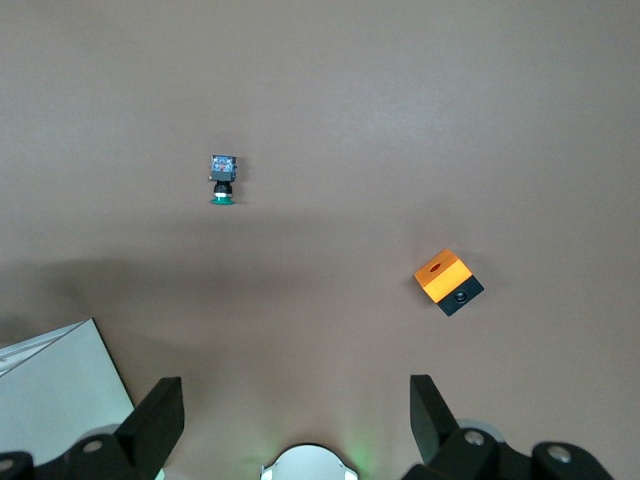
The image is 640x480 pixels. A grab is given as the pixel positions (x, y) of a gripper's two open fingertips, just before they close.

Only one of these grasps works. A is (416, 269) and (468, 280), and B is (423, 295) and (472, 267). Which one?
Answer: B

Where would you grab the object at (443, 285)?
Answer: [[427, 300], [471, 264]]

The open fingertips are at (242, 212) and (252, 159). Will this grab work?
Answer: No

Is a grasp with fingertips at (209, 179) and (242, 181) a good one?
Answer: Yes

